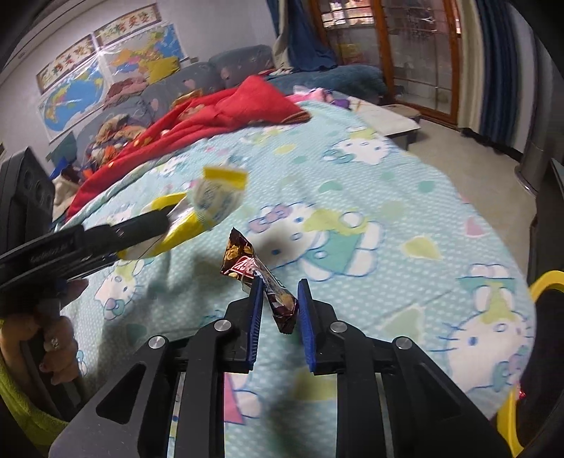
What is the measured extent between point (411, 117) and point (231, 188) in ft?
4.993

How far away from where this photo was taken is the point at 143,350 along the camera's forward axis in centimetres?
5.9

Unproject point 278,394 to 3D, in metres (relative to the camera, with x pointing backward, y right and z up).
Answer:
(-0.105, -0.001, -0.099)

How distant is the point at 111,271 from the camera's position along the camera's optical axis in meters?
0.226

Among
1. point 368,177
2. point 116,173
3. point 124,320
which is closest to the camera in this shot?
point 124,320

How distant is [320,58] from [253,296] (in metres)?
2.564

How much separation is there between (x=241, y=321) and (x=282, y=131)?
0.370 meters

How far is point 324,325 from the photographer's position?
80 mm

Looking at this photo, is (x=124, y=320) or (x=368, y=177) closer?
(x=124, y=320)

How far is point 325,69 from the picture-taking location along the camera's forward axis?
1.631 m

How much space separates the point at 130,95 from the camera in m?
1.653

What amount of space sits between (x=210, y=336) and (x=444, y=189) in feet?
0.824

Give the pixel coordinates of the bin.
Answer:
(544, 280)

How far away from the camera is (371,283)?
146mm

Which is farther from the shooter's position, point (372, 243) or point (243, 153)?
point (243, 153)

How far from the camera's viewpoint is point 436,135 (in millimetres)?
1316

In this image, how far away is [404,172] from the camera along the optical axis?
21.9 centimetres

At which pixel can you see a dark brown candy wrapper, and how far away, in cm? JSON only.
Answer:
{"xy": [243, 262], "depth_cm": 13.6}

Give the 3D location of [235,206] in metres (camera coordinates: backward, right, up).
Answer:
(-0.156, -0.033, 0.019)
